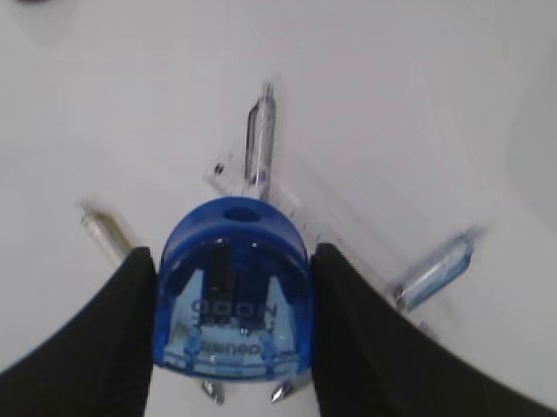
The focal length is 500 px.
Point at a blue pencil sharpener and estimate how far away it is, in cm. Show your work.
Pixel: (234, 318)
Edge pixels: (230, 381), (241, 198)
Span in the image = sqrt((241 - 230)^2 + (381 - 198)^2) = 183 px
Real span: about 4.1 cm
Distance = focal length * real span / span in the image = 500 * 4.1 / 183 = 11.2 cm
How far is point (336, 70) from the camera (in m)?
0.305
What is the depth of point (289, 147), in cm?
30.7
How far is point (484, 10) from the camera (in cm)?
29.0
